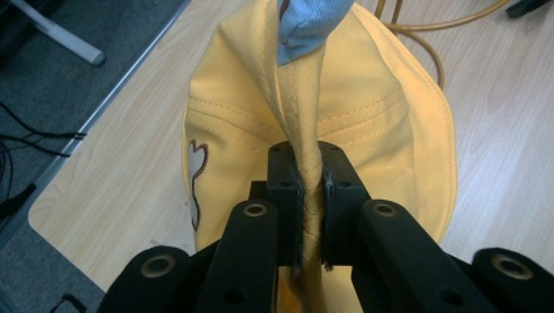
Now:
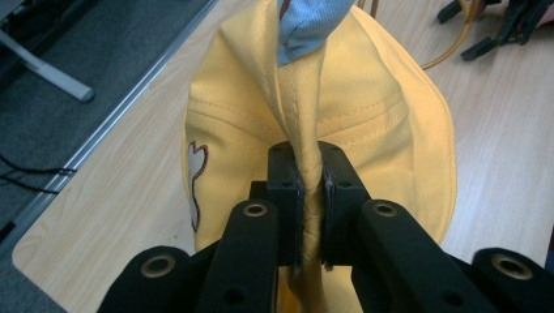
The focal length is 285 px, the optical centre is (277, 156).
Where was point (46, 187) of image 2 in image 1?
[63, 150]
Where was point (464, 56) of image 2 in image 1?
[509, 12]
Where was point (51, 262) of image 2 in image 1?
[65, 224]
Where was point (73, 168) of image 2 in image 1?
[86, 133]
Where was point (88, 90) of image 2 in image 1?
[98, 53]
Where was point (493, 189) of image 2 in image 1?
[530, 164]
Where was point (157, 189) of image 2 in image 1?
[167, 155]
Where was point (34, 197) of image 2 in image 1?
[52, 160]
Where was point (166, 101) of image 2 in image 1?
[176, 61]
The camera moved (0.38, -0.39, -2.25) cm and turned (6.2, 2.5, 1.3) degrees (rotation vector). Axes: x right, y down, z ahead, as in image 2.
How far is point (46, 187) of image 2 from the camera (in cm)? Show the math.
Match in image 1: (63, 150)
Lens distortion: small
Corrected for the turn = (63, 150) rotated by (-6.2, -2.5, -1.3) degrees = (42, 186)
Shift in x = 42 - 46 = -4 px, too small to triangulate
Depth: about 115.1 cm
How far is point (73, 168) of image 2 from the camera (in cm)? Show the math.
Match in image 1: (86, 133)
Lens distortion: small
Corrected for the turn = (86, 133) rotated by (-6.2, -2.5, -1.3) degrees = (68, 168)
Shift in x = 68 - 73 = -5 px, too small to triangulate
Depth: about 116.2 cm
